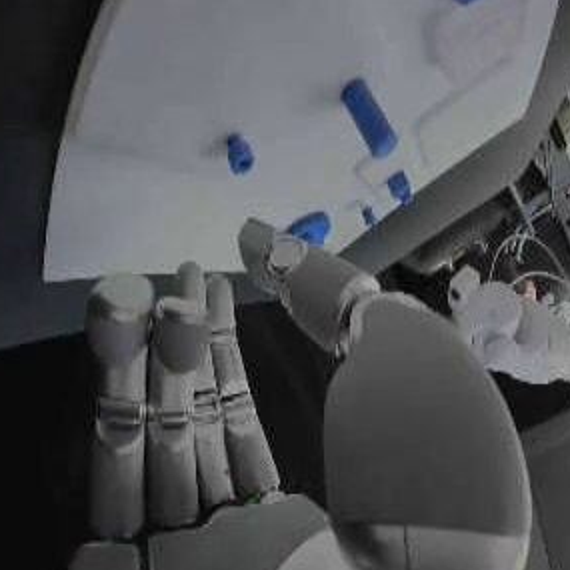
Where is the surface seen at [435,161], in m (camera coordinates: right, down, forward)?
(0.182, -0.128, 0.294)

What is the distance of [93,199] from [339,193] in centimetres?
22.0

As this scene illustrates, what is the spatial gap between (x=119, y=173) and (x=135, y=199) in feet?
0.076

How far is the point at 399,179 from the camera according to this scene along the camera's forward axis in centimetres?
26.7

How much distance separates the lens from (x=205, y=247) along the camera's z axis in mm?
237

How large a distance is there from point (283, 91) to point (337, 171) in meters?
0.112

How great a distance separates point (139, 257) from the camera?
0.646 feet

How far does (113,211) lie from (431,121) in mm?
257

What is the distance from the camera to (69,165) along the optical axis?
0.101 m

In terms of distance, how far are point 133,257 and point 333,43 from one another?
179 millimetres

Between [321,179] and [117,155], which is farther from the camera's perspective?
[321,179]

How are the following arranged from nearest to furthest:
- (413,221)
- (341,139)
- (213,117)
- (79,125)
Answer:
(79,125)
(213,117)
(341,139)
(413,221)

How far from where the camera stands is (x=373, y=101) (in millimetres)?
139

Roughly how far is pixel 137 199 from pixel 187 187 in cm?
3.1

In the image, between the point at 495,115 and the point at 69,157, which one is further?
the point at 495,115

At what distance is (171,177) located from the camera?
0.146 meters

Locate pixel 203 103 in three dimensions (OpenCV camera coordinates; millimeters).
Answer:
(-38, -70, 116)

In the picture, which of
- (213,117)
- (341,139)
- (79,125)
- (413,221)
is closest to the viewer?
(79,125)

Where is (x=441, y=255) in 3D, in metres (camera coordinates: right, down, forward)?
(0.901, -0.166, 1.415)

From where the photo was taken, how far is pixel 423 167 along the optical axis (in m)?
0.294

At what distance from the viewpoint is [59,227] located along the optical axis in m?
0.126

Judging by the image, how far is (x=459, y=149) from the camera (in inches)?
11.28
